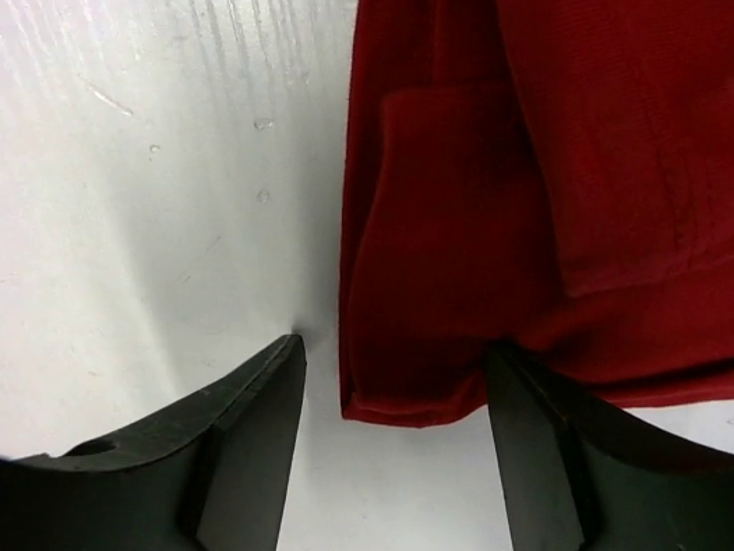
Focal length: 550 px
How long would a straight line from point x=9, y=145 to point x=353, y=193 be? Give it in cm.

About 8.2 centimetres

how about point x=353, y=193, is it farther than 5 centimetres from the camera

Yep

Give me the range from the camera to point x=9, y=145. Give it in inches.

About 5.1 inches

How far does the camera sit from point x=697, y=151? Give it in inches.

About 4.0 inches

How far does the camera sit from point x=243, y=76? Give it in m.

About 0.119 metres

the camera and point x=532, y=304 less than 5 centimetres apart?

Nope

